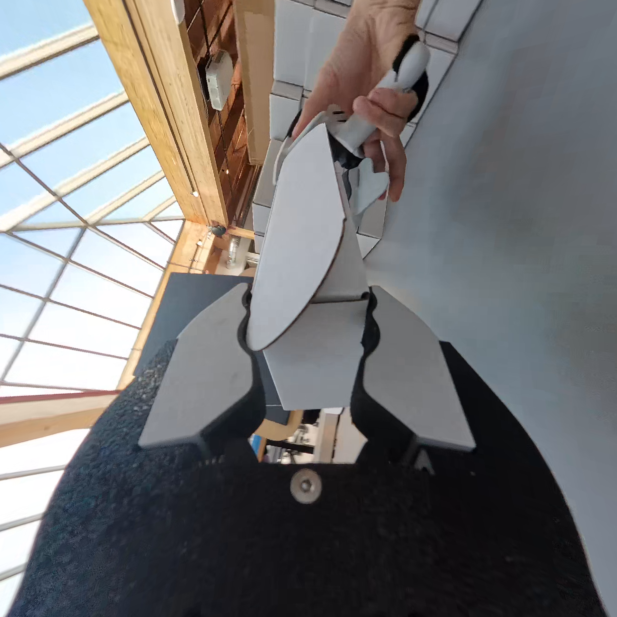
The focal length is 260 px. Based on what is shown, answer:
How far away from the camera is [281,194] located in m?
0.150

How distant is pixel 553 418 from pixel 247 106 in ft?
2.724

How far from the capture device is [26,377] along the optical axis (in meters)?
4.364

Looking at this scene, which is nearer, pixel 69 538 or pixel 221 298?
pixel 69 538

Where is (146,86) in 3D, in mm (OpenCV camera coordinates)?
(-2482, -3409, 3971)

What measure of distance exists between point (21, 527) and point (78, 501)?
768.8 centimetres

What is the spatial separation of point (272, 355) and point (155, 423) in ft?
0.248

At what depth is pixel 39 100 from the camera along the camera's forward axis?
3.588m

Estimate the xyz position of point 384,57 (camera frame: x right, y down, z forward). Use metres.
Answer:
(0.068, -0.226, 0.233)

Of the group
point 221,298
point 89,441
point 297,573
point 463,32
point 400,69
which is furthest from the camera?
point 463,32

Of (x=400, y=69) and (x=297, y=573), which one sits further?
(x=400, y=69)

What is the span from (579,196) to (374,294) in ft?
0.538

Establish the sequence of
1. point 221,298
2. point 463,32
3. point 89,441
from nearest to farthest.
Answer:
point 89,441 < point 221,298 < point 463,32

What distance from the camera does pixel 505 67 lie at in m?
0.264

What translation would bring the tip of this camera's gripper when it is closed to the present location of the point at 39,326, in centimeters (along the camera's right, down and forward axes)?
(-473.7, 32.5, 441.3)

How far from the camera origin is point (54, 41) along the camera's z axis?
11.006 feet

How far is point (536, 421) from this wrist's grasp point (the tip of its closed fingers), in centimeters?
16.3

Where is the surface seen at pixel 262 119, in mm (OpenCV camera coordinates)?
(-123, -506, 693)

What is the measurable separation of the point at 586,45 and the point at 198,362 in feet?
1.055

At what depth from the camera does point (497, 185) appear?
0.782 feet

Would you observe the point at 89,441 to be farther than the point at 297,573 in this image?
Yes

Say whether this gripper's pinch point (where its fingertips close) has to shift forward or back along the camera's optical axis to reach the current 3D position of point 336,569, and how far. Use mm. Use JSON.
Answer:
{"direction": "back", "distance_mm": 104}

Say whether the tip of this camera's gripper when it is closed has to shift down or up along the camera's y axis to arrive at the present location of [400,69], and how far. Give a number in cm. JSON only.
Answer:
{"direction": "up", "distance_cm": 19.3}

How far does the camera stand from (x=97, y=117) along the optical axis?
4.201m

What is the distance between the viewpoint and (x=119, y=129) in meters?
4.643

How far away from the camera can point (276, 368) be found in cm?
14.6

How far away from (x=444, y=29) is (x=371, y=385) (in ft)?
1.780
